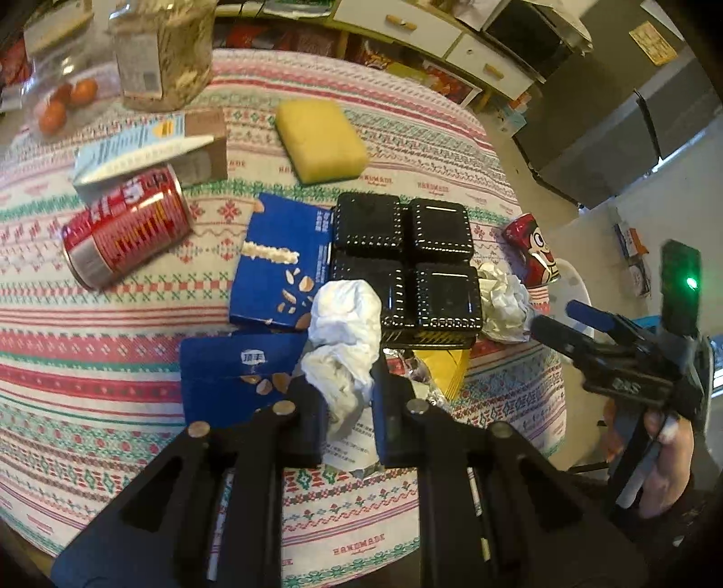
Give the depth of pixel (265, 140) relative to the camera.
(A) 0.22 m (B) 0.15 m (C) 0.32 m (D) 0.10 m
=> A
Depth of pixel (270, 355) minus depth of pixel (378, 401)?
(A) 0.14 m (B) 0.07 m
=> B
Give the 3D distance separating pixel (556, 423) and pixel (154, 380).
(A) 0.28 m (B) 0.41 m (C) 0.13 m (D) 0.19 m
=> B
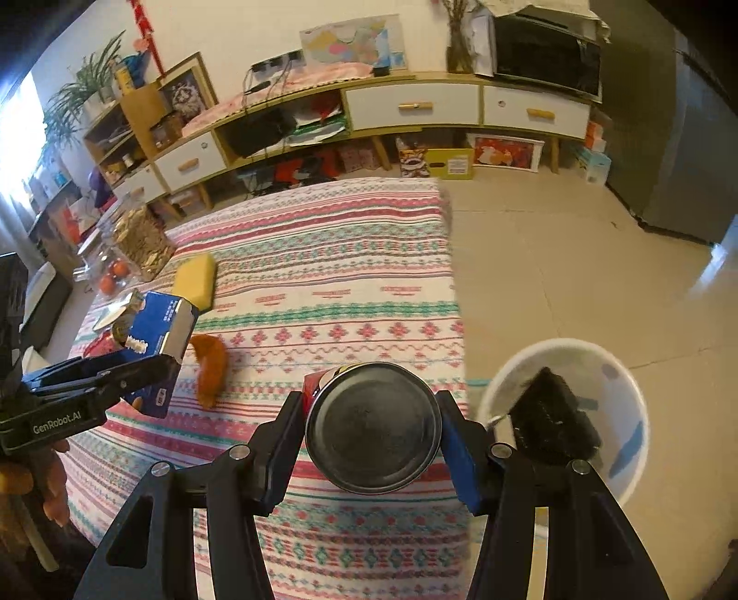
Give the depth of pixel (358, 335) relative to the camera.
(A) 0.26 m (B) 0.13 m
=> A
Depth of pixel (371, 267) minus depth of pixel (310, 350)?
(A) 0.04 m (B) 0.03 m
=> A
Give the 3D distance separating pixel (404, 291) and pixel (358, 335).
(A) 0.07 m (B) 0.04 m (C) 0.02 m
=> A
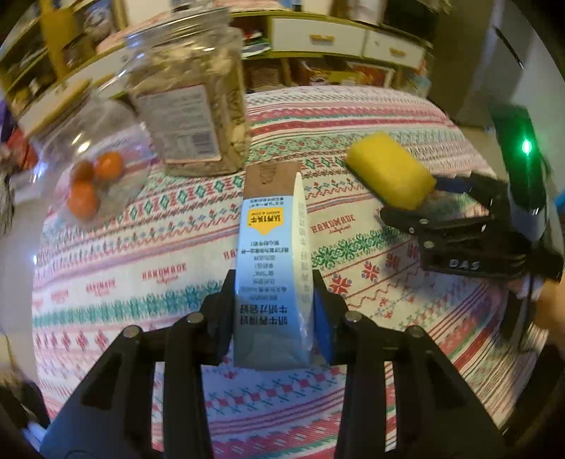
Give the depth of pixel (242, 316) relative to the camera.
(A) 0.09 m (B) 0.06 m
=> A
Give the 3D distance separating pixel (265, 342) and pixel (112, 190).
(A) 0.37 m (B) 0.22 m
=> B
